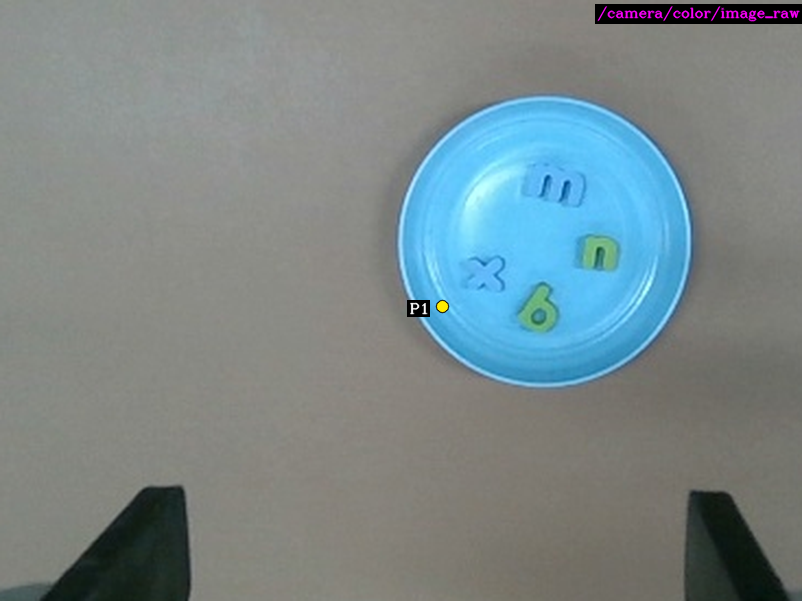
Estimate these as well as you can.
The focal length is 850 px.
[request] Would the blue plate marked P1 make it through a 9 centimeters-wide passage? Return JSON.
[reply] {"value": false}
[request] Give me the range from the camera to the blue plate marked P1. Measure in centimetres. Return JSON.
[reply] {"value_cm": 59.7}
